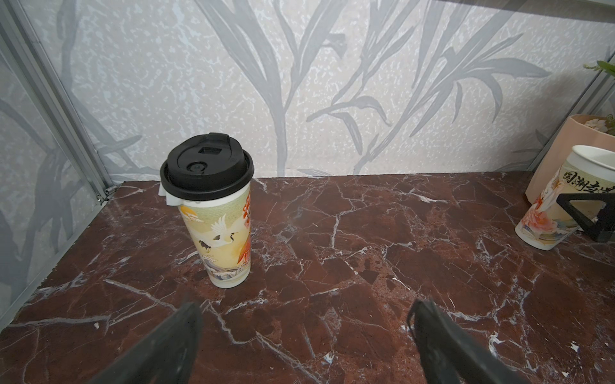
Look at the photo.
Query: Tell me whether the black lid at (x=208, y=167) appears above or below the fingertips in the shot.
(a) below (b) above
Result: (b)
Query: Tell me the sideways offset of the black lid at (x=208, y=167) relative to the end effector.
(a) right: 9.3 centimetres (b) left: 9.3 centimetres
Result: (b)
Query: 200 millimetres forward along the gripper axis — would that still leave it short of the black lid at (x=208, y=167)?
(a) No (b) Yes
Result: (a)
